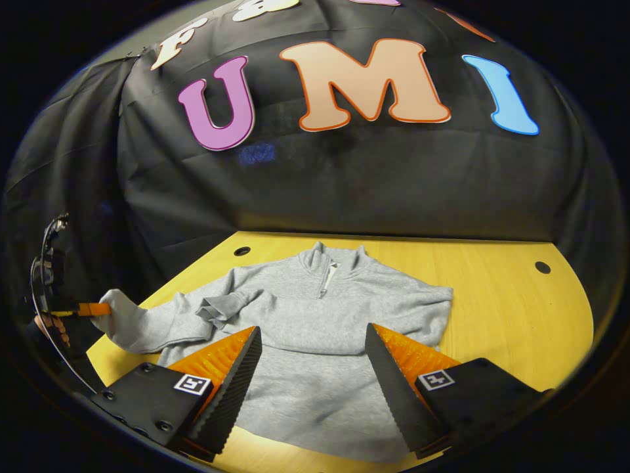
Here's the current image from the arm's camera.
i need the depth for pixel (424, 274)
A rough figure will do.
16 inches
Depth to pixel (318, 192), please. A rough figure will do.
22 inches
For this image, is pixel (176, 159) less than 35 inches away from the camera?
yes
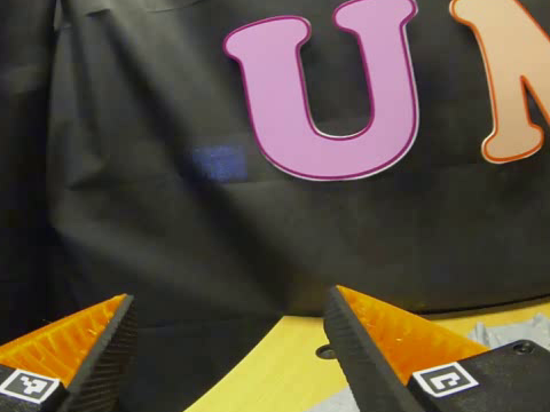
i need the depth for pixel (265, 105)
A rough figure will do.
23 inches
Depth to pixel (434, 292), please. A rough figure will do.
24 inches
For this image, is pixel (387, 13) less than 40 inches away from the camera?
yes
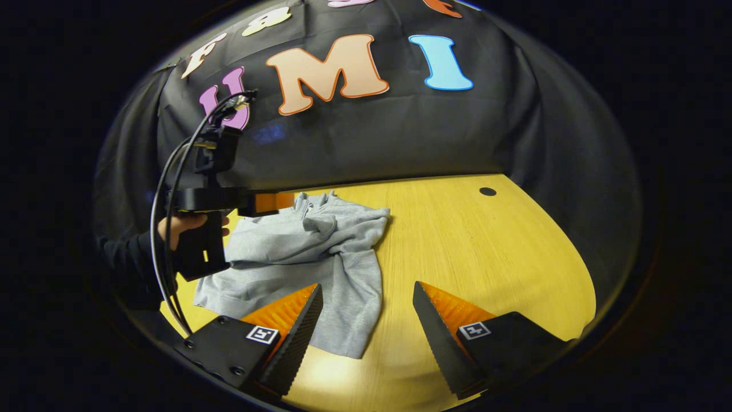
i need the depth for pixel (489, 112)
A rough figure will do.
17 inches
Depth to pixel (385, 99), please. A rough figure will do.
19 inches
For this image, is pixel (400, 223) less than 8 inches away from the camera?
no
